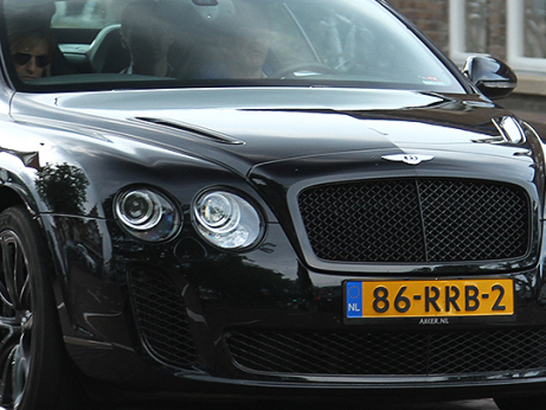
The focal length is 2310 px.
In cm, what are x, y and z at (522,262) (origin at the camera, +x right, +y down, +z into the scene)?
(71, 16, 661)

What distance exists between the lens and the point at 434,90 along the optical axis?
303 inches

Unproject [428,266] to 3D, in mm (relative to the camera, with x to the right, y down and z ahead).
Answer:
(435, 171, 6494)

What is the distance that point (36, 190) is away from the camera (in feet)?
22.2

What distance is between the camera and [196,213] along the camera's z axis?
6455 millimetres

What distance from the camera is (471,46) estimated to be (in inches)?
867

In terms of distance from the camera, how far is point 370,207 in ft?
21.4

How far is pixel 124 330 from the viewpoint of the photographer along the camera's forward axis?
255 inches

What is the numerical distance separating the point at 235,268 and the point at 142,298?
0.91ft

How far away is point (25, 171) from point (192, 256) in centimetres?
72

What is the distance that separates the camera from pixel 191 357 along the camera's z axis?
6.50 meters

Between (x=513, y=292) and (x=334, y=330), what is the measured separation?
537mm

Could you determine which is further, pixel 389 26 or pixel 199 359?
pixel 389 26

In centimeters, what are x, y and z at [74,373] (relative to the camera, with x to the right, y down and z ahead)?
(-58, 49, 675)

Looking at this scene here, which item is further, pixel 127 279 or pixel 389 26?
pixel 389 26

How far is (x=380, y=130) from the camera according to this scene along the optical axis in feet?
22.4

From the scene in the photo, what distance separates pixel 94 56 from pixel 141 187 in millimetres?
1168

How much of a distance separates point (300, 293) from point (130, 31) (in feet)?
5.16

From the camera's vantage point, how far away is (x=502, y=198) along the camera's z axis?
666cm

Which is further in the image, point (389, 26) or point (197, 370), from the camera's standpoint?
point (389, 26)

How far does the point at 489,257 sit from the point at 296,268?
1.91 ft
